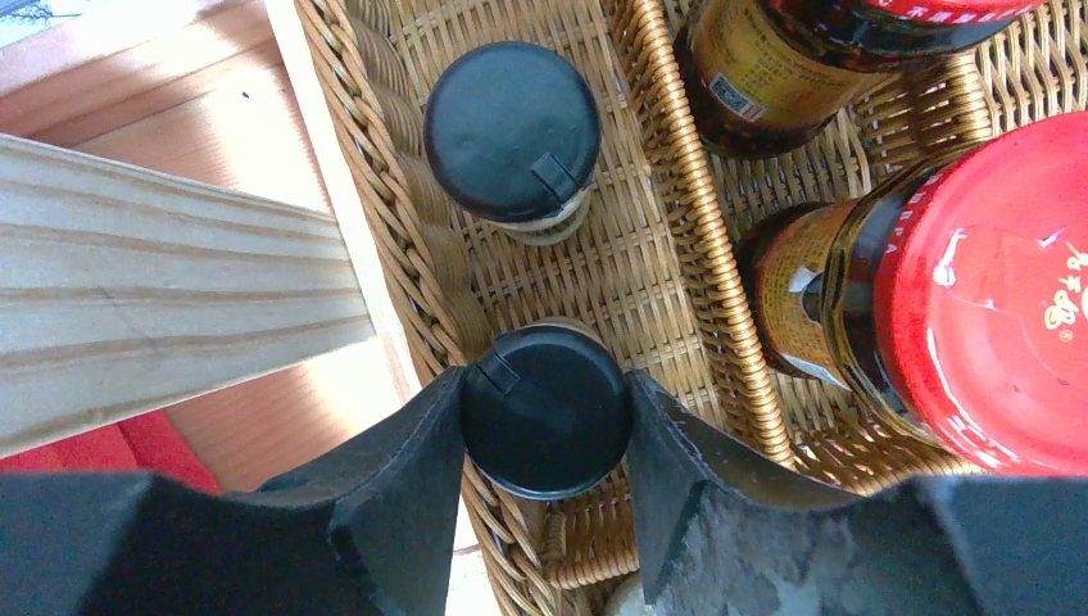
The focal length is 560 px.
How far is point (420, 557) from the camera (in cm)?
8.3
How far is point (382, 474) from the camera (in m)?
0.078
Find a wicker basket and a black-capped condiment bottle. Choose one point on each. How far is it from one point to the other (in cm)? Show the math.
Wicker basket: pixel (477, 282), depth: about 23.2 cm
Black-capped condiment bottle: pixel (511, 121), depth: about 12.1 cm
Difference in the image plane: about 3.6 cm
Depth difference = 23.2 - 12.1 = 11.1 cm
Straight-line distance = sqrt(difference in the image plane^2 + depth difference^2) = sqrt(3.6^2 + 11.1^2) = 11.7 cm
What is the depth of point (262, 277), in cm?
13.6
